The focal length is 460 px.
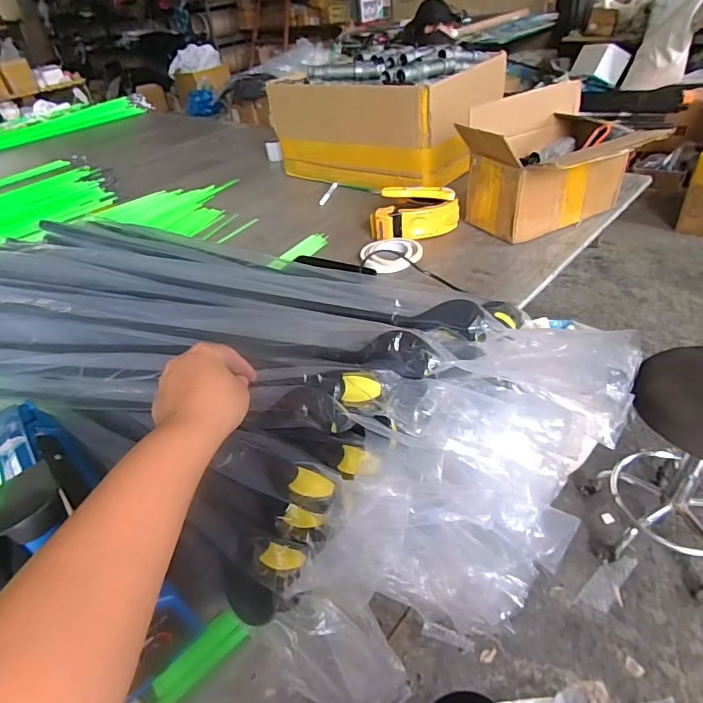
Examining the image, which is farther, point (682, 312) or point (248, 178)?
point (682, 312)

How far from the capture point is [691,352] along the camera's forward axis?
866mm

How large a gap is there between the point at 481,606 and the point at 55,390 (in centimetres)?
49.4

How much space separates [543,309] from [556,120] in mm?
1106

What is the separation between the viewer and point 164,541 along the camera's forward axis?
0.27 m

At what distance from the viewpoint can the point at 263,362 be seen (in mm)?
478

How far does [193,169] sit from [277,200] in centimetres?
45.0

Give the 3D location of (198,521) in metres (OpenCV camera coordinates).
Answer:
(-0.137, 0.152, 0.413)

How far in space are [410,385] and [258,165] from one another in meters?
1.16

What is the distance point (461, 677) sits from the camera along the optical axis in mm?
970

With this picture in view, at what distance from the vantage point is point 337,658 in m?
0.37

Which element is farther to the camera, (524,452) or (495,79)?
(495,79)

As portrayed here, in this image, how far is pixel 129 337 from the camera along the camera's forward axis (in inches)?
21.54

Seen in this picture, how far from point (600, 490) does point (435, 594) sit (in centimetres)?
104.7

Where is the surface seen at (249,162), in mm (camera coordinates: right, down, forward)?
(-306, -568, 1384)

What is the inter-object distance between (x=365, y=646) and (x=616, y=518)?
1060 mm

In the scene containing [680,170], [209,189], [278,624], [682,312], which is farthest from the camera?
[680,170]

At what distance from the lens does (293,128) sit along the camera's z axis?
3.718ft

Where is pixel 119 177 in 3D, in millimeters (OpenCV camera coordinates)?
(-696, -522, 1384)

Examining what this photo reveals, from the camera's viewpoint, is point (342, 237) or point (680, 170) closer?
point (342, 237)

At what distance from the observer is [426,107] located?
2.935 ft

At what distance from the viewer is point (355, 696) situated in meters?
0.39

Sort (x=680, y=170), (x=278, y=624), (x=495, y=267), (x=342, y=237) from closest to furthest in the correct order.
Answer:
1. (x=278, y=624)
2. (x=495, y=267)
3. (x=342, y=237)
4. (x=680, y=170)
